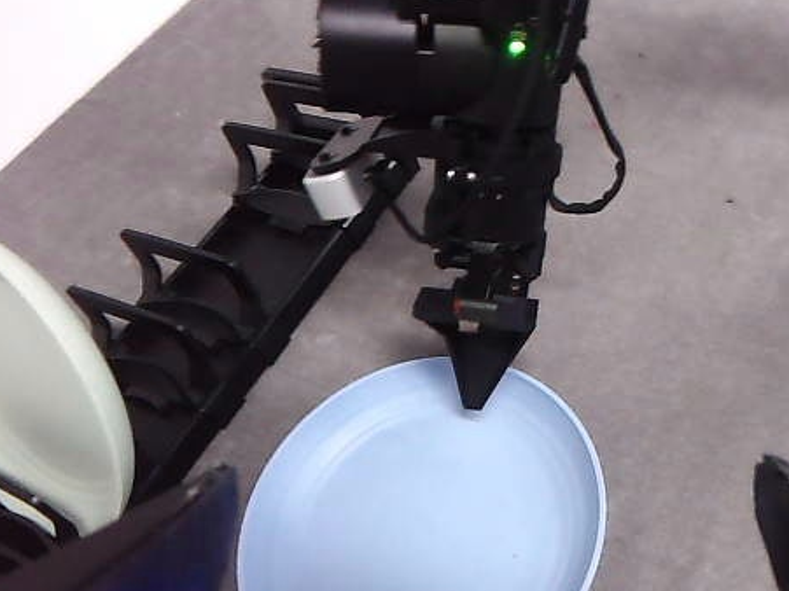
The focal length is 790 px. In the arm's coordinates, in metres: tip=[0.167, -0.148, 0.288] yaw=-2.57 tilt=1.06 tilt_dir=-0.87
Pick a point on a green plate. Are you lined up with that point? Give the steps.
Green plate: at (13, 368)
Going straight down, the gripper lands: below the image
Gap right in the image ≈ -0.332 m
Gap up in the image ≈ 0.215 m
Image right, in the arm's axes = (cos(yaw), sin(yaw)) = (cos(-2.57), sin(-2.57)) = (-0.841, -0.541)
Image up, in the arm's axes = (-sin(yaw), cos(yaw)) = (0.541, -0.841)
Move = gap right · image right + gap up · image up = -0.332 · (-0.841, -0.541) + 0.215 · (0.541, -0.841) = (0.396, -0.001) m
Target = tip + move = (0.167, -0.148) + (0.396, -0.001) = (0.563, -0.149) m
Length of the move = √(0.396² + (-0.001)²) = 0.396 m
Lined up (within 0.02 m)? 0.396 ≥ 0.02, so no
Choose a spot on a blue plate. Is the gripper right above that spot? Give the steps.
Blue plate: at (417, 562)
Going straight down, the gripper lands: below the image
Gap right in the image ≈ -0.113 m
Gap up in the image ≈ 0.112 m
Image right, in the arm's axes = (cos(yaw), sin(yaw)) = (cos(-2.57), sin(-2.57)) = (-0.841, -0.541)
Image up, in the arm's axes = (-sin(yaw), cos(yaw)) = (0.541, -0.841)
Move = gap right · image right + gap up · image up = -0.113 · (-0.841, -0.541) + 0.112 · (0.541, -0.841) = (0.156, -0.033) m
Target = tip + move = (0.167, -0.148) + (0.156, -0.033) = (0.323, -0.181) m
Length of the move = √(0.156² + (-0.033)²) = 0.159 m
Lined up (within 0.02 m)? 0.159 ≥ 0.02, so no
